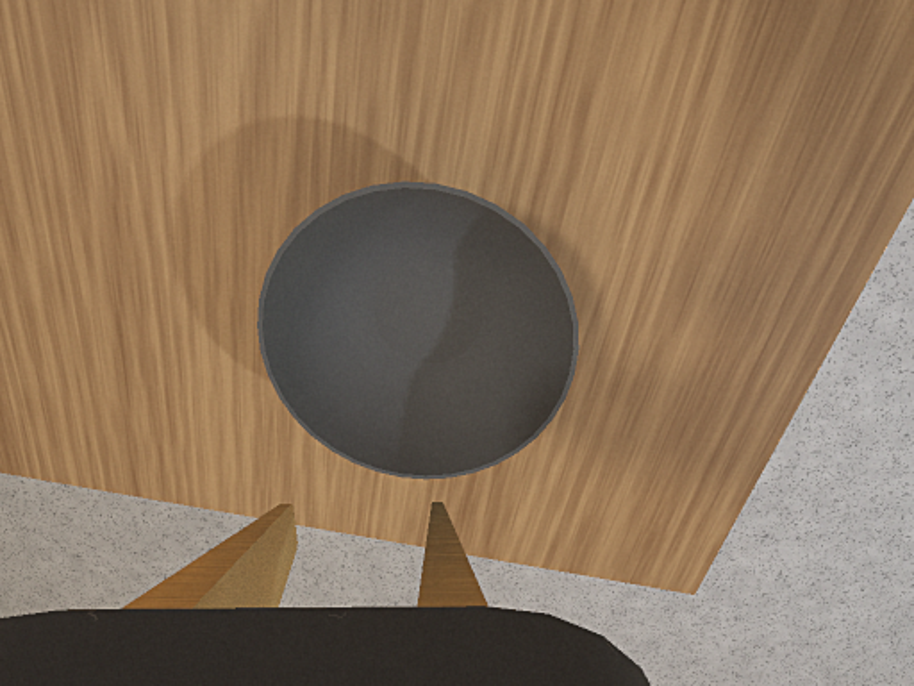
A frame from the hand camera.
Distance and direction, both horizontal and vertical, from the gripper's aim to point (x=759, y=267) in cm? right 22.1 / up 4.1
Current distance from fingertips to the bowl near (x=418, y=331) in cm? 21.4
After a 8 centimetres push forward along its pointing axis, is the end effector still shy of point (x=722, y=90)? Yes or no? yes
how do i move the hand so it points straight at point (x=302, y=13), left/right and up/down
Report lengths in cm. left 6.1 / up 18.2
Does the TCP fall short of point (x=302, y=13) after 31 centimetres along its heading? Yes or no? no
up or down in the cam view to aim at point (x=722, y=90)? up
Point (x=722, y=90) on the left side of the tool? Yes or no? no
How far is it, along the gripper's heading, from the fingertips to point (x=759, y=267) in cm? 19.8
